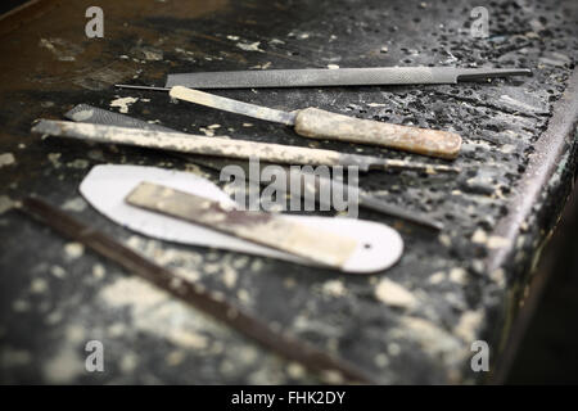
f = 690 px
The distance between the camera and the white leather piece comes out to 50 centimeters.
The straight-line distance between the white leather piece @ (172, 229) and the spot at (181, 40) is 28 centimeters.
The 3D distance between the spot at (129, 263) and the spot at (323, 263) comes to 14 centimeters.
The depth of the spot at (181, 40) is 71 centimeters.
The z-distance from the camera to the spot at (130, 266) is 48 centimeters.
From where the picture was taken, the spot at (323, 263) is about 48 centimeters away.
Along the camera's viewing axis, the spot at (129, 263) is 48 centimeters out.
